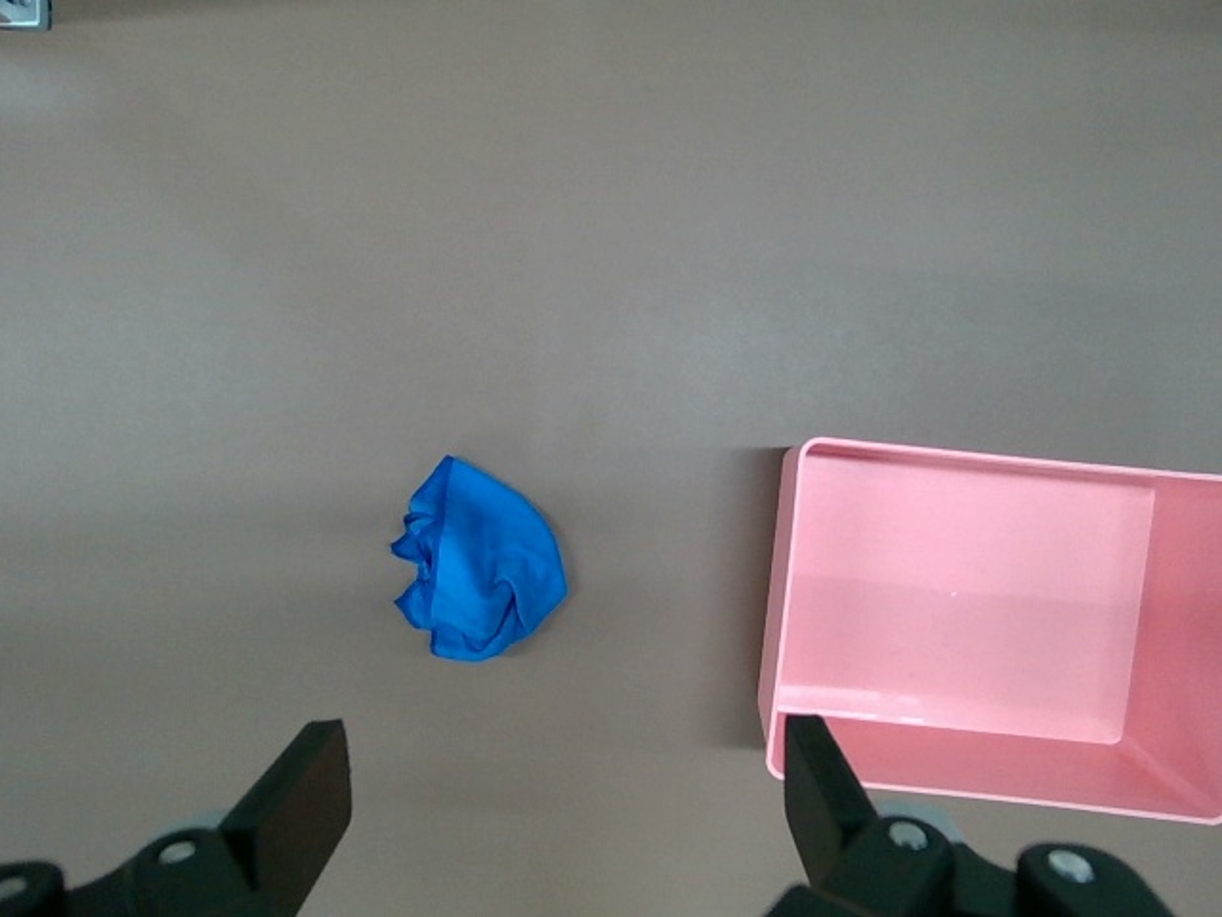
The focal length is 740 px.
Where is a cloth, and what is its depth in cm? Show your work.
Position in the image: (482, 545)
Endpoints: (409, 511), (535, 627)
Apparent span = √((535 - 409)² + (627 - 511)²) = 171 px
Real span ≈ 14.0 cm
Distance from the camera = focal length · real span / apparent span = 740 · 14.0 / 171 = 60.6 cm
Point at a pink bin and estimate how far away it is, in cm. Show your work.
Position in the image: (995, 621)
Endpoints: (986, 797), (1019, 459)
Apparent span = √((1019 - 986)² + (797 - 459)²) = 340 px
Real span ≈ 25.5 cm
Distance from the camera = focal length · real span / apparent span = 740 · 25.5 / 340 = 55.5 cm
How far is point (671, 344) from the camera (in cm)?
60.1
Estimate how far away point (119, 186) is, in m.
0.609
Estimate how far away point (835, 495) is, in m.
0.599
